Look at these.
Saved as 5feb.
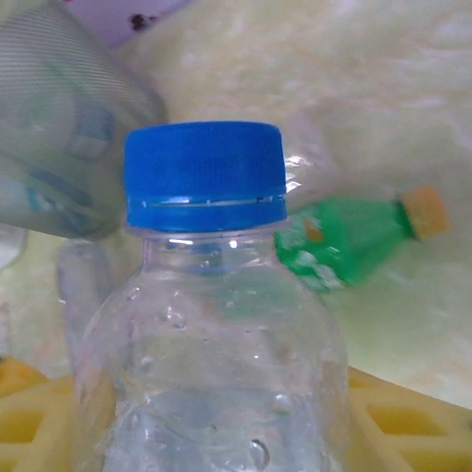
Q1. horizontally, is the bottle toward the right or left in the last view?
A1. right

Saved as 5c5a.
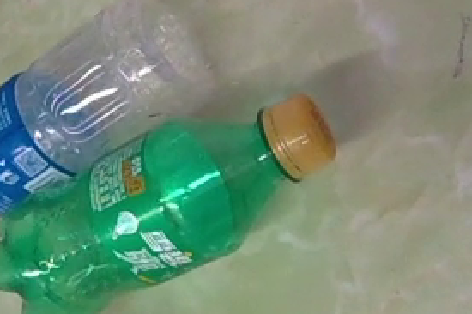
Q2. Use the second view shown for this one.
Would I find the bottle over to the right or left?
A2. left

